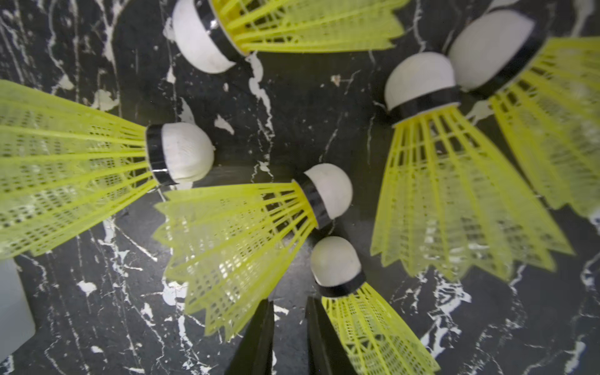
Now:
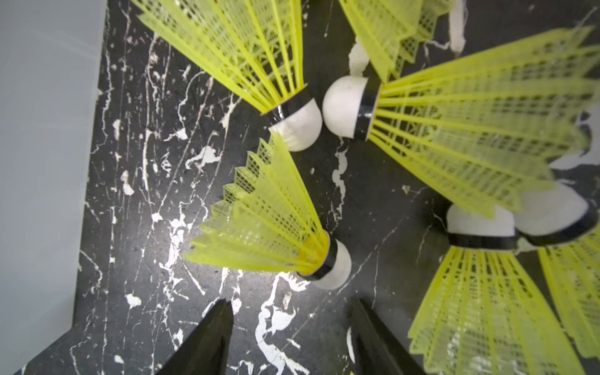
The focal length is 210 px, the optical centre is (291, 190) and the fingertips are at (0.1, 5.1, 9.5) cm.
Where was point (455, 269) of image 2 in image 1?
[400, 150]
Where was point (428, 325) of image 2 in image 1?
[395, 227]
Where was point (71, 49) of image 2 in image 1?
out of view
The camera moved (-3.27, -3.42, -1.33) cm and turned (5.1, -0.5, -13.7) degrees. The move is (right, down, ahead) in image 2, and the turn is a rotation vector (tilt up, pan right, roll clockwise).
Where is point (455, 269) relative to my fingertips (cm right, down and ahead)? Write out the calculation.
Same point in image 1: (400, 150)
Lens distortion: small, but non-square pixels can throw off triangulation
Depth ≈ 10.7 cm
Right of the camera ≈ 8.4 cm
Down from the camera ≈ 3.8 cm
Offset = (right, down, depth) − fingertips = (8.4, 3.8, 10.7) − (0.1, 5.1, 9.5) = (8.3, -1.3, 1.2) cm
Is that point where the fingertips would close? no
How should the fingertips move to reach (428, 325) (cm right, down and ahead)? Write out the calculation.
Same point in image 1: (395, 227)
Lens distortion: small, but non-square pixels can throw off triangulation
Depth ≈ 10.9 cm
Right of the camera ≈ 7.2 cm
Down from the camera ≈ 6.6 cm
Offset = (right, down, depth) − fingertips = (7.2, 6.6, 10.9) − (0.1, 5.1, 9.5) = (7.1, 1.5, 1.4) cm
Is that point where the fingertips would close? no
